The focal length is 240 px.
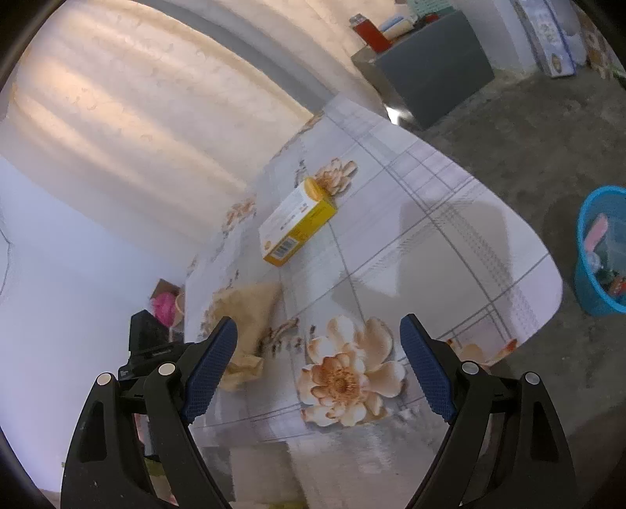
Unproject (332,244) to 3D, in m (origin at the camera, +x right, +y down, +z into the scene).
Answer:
(0.016, -0.016, 0.271)

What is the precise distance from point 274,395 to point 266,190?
395mm

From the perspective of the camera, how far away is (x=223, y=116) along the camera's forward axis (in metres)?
0.864

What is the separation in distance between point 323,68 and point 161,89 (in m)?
0.710

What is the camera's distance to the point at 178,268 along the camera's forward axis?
1211mm

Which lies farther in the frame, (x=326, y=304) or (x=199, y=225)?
(x=199, y=225)

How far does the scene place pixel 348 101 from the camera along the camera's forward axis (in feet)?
1.354

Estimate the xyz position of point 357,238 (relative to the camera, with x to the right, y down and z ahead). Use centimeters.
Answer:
(4.1, -2.0, 24.7)

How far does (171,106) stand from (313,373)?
1.149 metres

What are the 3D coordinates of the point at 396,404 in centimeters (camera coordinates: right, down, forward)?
(5.8, 10.9, 14.9)

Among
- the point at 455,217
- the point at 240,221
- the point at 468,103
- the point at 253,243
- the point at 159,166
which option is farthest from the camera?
the point at 159,166

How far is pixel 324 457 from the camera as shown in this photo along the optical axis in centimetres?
16.4

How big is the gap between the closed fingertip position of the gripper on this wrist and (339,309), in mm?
98

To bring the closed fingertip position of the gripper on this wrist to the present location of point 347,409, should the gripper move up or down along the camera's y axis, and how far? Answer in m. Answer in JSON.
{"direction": "down", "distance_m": 0.090}

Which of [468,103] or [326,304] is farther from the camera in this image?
[468,103]

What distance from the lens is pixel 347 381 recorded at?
0.596 ft

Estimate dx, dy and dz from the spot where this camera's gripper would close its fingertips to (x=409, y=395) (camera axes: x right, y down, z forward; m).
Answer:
(0.065, 0.063, 0.016)

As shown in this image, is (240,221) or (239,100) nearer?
(240,221)

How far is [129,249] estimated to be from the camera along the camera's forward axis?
1.039 metres

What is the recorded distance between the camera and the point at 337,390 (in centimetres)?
18.4

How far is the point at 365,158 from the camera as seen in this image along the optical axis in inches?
11.57

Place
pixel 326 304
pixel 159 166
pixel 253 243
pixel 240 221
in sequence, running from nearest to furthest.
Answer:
pixel 326 304, pixel 253 243, pixel 240 221, pixel 159 166

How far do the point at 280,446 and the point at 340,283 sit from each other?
0.634 ft

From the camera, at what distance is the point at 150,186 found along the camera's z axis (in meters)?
0.999

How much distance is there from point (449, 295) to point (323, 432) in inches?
6.31

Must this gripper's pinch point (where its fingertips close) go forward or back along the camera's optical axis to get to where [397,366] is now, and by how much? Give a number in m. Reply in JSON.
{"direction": "forward", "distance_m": 0.030}

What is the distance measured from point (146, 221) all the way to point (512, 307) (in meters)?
1.509
